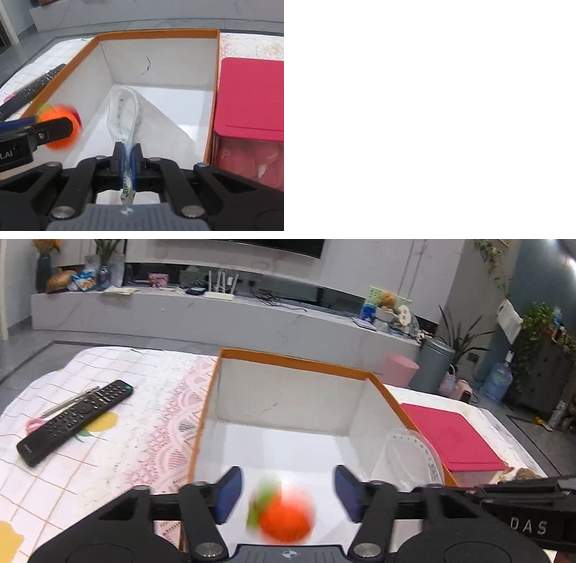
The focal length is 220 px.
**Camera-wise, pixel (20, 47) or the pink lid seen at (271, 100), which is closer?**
the pink lid seen at (271, 100)

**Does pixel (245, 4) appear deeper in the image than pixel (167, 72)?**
yes

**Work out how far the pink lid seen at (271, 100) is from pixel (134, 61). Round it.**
26 cm

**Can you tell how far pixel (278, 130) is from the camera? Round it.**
15 cm

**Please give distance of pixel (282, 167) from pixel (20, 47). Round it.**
242 cm

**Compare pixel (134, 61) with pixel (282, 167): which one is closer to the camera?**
pixel (282, 167)

